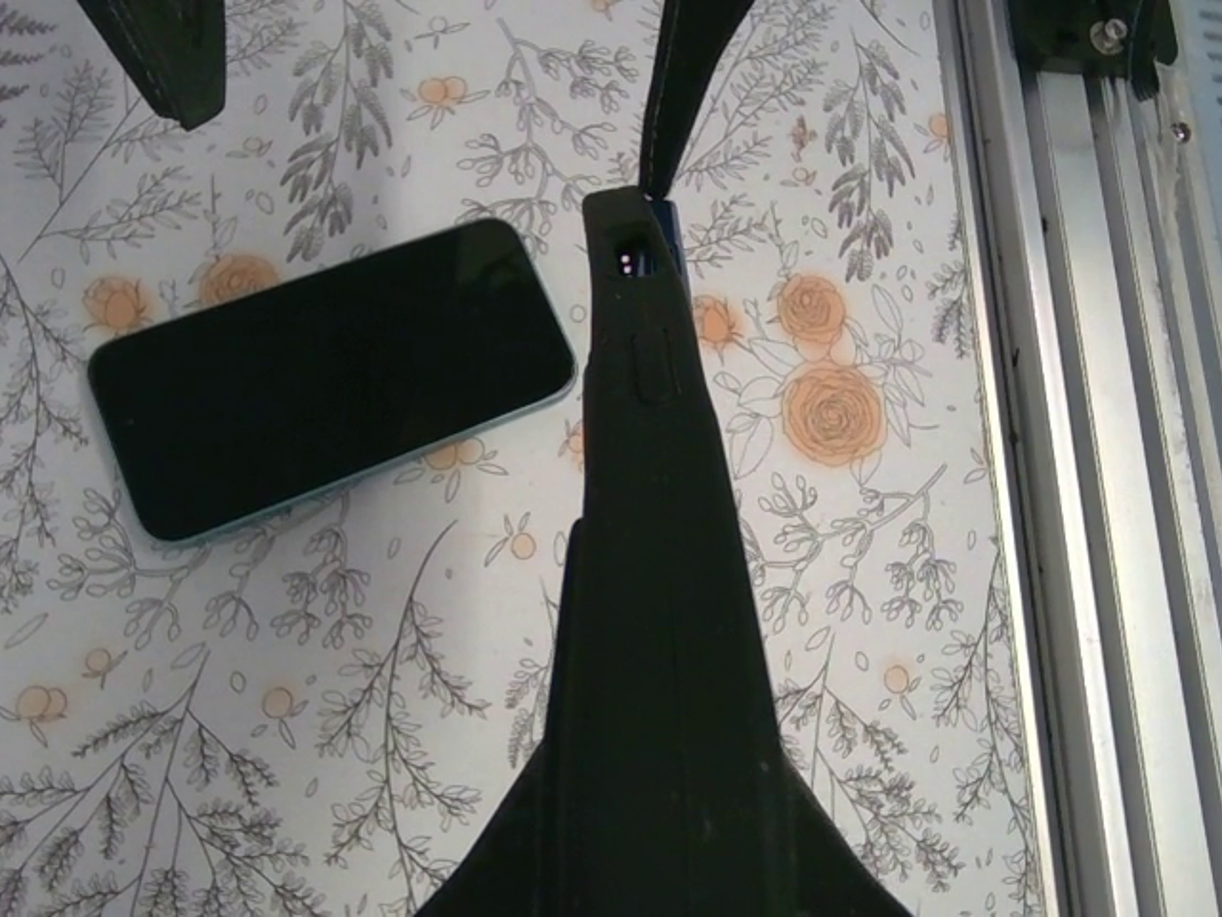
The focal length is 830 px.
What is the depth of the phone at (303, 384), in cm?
26.4
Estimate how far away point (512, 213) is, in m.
0.30
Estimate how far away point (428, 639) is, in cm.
26.6
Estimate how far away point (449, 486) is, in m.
0.28
